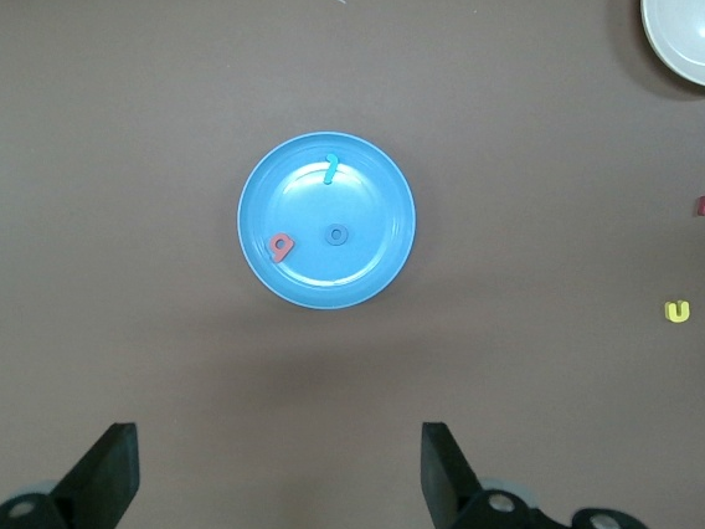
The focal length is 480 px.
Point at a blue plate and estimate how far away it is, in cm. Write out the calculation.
Position in the image: (325, 203)
Edge pixels: (264, 158), (388, 282)
Size in pixels = sqrt((388 - 264)^2 + (282 - 158)^2) = 175 px
Real size: about 19.7 cm
Distance from the camera = focal length * real size / size in pixels = 480 * 19.7 / 175 = 54.0 cm
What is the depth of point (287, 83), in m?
0.542
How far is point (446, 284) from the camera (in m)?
0.565
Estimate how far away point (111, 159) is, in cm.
55.7
